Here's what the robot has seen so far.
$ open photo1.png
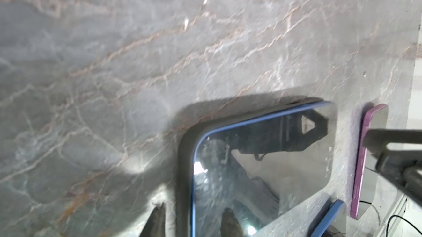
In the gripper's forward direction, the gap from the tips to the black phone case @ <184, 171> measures 2 cm.
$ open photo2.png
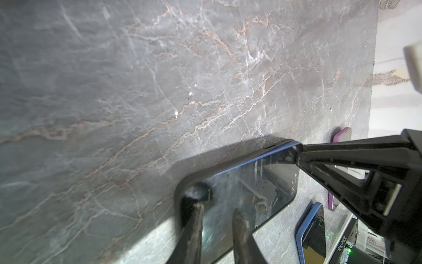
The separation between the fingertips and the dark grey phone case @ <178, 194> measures 3 cm.
